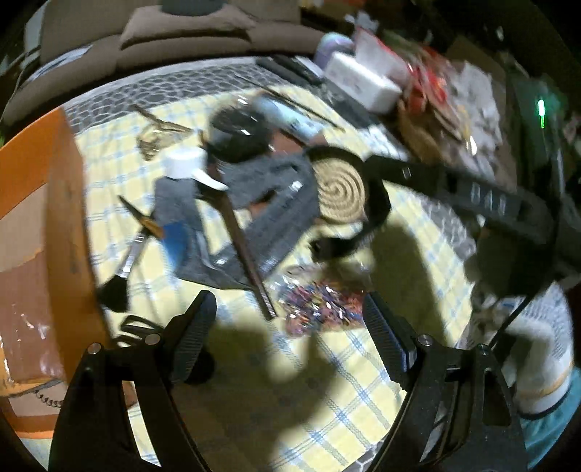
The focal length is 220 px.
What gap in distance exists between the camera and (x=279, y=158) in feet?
0.735

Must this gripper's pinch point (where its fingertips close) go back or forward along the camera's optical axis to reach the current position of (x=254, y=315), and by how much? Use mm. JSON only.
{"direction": "forward", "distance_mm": 51}

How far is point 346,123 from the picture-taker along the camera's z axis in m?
0.376

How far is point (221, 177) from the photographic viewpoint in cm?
22.1

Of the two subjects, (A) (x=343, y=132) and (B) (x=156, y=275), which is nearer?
(B) (x=156, y=275)

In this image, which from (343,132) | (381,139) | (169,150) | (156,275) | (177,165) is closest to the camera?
(156,275)

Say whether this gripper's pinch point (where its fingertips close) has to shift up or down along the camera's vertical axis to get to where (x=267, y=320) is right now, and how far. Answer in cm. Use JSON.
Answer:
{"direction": "down", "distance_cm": 3.9}

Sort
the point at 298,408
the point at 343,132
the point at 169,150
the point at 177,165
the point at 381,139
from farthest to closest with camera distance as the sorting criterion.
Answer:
the point at 381,139 → the point at 343,132 → the point at 169,150 → the point at 177,165 → the point at 298,408

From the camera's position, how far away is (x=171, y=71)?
0.348 m

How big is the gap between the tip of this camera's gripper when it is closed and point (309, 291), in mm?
60

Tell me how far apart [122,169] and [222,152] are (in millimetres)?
131

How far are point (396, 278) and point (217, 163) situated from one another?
24.2 centimetres

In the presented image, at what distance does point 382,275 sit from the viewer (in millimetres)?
237

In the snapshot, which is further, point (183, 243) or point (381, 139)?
point (381, 139)

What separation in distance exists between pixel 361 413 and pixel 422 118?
534 mm

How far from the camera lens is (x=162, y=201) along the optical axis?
18.6 centimetres

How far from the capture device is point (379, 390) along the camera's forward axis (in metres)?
0.167

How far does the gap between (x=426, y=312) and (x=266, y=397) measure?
20.8 cm

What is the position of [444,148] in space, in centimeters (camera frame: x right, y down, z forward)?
(30.3, -16.7, 33.5)

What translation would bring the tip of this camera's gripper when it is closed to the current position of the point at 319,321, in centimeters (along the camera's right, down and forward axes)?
(2.5, 3.6, 4.2)

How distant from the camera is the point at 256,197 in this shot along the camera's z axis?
0.734 ft

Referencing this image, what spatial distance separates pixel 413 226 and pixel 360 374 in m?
0.220

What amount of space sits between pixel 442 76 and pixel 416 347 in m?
0.786

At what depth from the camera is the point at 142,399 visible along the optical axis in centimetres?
4.1

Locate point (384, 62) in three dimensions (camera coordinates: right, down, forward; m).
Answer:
(0.215, -0.384, 0.358)

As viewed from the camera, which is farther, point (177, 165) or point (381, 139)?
point (381, 139)

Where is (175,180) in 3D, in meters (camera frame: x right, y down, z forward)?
(-0.114, -0.055, 0.202)
